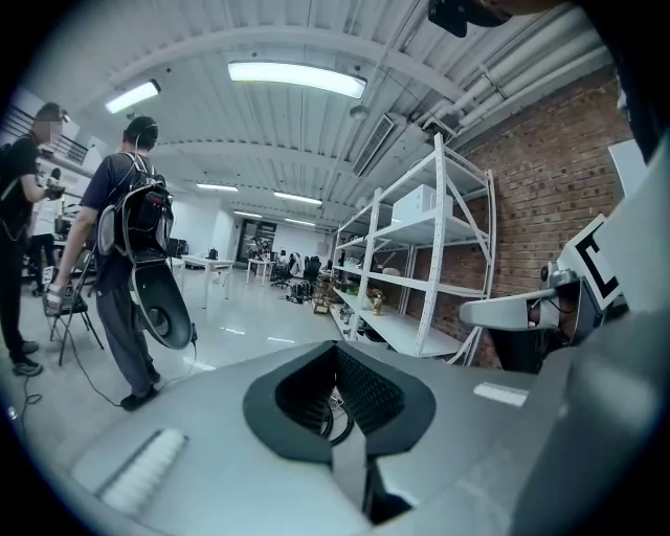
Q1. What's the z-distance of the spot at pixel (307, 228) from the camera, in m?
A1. 5.485 m

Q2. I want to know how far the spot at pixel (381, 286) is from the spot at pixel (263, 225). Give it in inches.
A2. 179.1 in

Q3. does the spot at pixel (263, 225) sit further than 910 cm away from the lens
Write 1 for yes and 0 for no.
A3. 0

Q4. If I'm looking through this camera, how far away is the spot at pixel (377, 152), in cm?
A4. 184.5 cm

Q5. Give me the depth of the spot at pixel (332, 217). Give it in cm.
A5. 537.6 cm

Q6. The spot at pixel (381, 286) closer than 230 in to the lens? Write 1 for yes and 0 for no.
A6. 1

